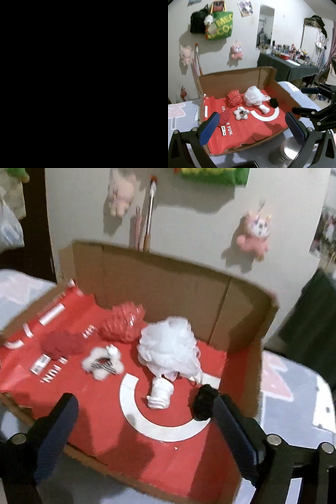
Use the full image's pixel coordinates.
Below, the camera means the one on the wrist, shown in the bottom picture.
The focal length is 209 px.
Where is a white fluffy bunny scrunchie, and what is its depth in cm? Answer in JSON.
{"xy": [103, 362], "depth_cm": 31.1}
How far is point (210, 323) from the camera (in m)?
0.33
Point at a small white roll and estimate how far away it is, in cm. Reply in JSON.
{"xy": [160, 394], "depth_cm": 26.3}
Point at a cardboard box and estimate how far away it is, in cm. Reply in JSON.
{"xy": [241, 301], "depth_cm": 28.2}
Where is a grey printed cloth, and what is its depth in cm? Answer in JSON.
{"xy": [295, 396], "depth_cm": 29.1}
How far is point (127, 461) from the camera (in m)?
0.22
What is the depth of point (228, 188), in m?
0.78
